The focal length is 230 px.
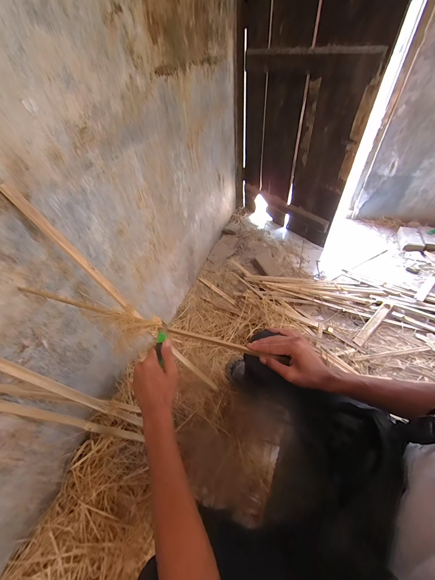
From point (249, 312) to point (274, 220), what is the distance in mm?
919

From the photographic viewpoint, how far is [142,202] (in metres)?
0.809

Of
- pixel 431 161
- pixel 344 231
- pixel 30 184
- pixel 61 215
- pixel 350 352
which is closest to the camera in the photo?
pixel 30 184

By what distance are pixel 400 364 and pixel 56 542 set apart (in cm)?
133.0

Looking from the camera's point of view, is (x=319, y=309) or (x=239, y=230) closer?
(x=319, y=309)

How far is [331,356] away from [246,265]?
710mm

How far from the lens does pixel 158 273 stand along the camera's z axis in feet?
3.304

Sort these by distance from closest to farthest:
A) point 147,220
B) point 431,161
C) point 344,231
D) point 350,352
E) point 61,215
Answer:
point 61,215 < point 147,220 < point 350,352 < point 431,161 < point 344,231

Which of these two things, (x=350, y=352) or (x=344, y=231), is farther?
(x=344, y=231)

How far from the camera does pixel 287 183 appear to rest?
1.597 m

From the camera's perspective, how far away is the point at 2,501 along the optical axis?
0.535m

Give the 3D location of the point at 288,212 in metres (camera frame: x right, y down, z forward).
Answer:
(0.505, -0.549, 1.598)

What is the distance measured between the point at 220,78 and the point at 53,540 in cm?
200.4

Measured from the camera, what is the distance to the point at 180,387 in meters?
0.835

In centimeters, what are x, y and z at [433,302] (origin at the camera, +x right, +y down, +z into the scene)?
(108.3, 6.2, 113.4)

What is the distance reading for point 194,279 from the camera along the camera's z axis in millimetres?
1373

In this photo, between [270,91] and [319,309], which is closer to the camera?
[319,309]

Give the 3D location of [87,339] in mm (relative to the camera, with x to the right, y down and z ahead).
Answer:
(-400, 151, 695)

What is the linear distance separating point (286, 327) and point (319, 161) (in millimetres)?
1105

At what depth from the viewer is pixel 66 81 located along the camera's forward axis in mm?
498

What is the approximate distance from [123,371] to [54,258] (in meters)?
0.510

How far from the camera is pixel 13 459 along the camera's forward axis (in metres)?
0.545

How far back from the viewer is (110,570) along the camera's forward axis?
0.619m
